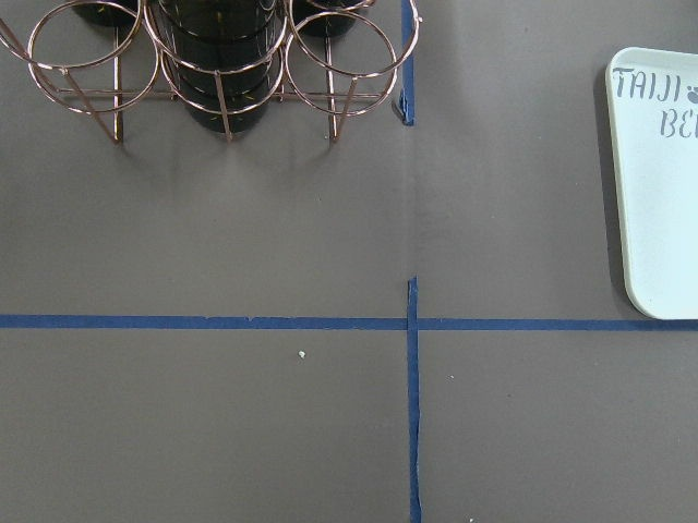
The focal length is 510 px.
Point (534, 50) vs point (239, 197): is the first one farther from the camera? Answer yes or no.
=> Yes
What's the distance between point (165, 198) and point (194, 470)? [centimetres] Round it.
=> 21 cm
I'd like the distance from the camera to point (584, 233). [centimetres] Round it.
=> 47 cm
